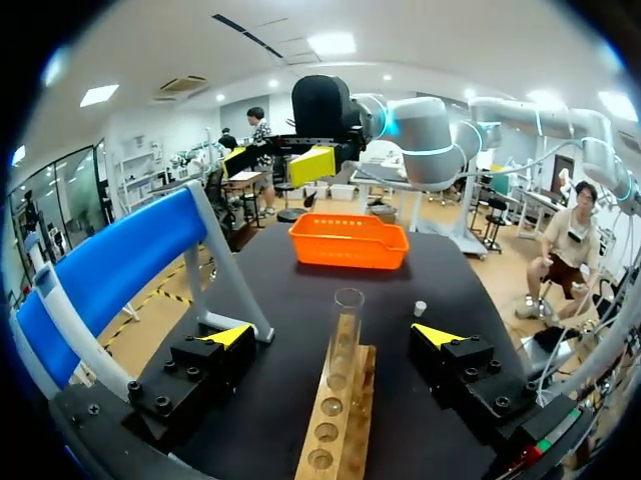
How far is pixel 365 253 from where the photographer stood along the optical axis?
0.504m

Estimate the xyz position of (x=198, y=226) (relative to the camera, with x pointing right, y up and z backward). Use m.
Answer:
(-0.163, 0.029, -0.226)

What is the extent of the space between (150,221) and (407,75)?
4433 mm

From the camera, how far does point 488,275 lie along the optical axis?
170.0 cm

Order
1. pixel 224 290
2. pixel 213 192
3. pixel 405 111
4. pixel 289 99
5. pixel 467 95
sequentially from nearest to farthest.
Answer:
pixel 405 111
pixel 224 290
pixel 213 192
pixel 467 95
pixel 289 99

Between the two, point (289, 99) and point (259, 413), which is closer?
point (259, 413)

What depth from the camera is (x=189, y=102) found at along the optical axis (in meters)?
3.191

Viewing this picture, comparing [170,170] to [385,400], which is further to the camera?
[170,170]

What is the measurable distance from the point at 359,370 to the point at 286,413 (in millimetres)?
123

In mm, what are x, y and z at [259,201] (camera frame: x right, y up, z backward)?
(-1130, 778, -3221)

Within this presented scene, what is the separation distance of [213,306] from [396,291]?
402mm

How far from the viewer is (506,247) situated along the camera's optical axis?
2207mm

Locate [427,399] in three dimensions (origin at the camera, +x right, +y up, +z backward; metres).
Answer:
(0.141, -0.219, -0.230)

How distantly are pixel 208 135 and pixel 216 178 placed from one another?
1.594m

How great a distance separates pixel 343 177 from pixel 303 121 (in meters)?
3.687

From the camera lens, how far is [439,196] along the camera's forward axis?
4.140 meters

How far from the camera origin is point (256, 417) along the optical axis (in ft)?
0.690

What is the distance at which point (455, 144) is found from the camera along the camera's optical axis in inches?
12.71

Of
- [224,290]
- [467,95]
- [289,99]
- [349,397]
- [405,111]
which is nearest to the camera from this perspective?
[349,397]

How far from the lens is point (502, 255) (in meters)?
2.021

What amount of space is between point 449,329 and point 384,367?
15.8cm

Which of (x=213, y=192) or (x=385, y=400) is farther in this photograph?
(x=213, y=192)

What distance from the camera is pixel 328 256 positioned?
52.7 cm
